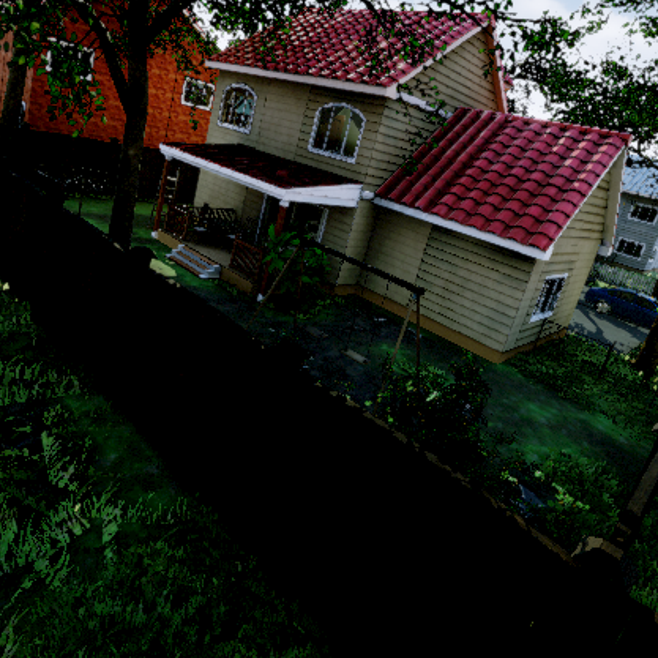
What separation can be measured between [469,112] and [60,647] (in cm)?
1667

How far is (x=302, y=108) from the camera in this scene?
15.6m

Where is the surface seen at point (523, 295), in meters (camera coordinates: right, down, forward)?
(4.97, -0.96, 13.28)

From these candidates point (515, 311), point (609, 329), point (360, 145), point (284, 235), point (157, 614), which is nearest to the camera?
point (157, 614)

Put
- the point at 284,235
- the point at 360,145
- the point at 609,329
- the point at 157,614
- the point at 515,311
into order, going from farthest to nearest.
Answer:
the point at 609,329 → the point at 360,145 → the point at 515,311 → the point at 284,235 → the point at 157,614

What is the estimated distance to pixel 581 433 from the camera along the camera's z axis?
36.7 ft

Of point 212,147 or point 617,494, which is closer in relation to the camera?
point 617,494

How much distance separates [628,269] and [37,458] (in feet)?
154

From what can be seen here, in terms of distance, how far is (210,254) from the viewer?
49.8 ft

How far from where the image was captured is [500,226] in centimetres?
1294

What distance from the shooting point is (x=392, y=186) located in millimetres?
15033

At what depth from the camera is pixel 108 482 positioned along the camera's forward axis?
6.39 metres

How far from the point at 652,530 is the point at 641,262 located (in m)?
40.3

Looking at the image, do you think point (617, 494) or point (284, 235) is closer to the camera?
point (617, 494)

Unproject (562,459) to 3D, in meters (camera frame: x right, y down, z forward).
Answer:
(4.24, 2.28, 9.91)

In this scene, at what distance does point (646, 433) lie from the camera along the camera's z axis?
12.3m

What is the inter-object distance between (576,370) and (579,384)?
120 centimetres

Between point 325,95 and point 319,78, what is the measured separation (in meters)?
0.64

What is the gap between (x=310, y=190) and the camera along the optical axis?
13.0 metres

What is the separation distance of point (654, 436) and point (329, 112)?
1211cm

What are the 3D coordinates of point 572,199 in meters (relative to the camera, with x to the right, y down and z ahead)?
(6.15, -3.37, 12.81)

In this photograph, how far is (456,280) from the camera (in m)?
14.3

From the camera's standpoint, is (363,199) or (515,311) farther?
(363,199)
